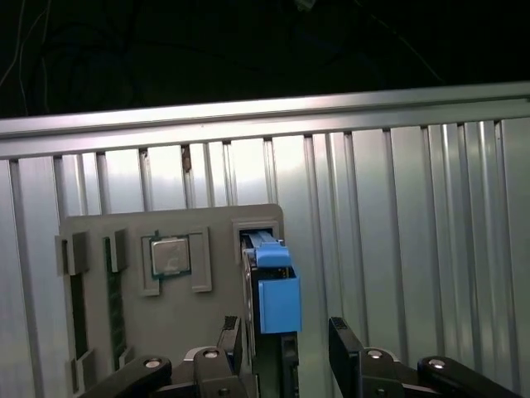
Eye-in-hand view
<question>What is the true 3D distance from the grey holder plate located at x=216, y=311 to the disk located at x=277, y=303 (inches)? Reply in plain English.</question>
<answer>~6.6 in</answer>
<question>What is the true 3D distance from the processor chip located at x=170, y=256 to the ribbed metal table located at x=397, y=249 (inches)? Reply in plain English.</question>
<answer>~8.7 in</answer>
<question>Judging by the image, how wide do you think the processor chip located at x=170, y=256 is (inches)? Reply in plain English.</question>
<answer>Probably around 1.3 in.</answer>
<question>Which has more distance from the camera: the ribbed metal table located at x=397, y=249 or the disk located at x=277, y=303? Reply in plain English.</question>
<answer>The farther one is the ribbed metal table.</answer>
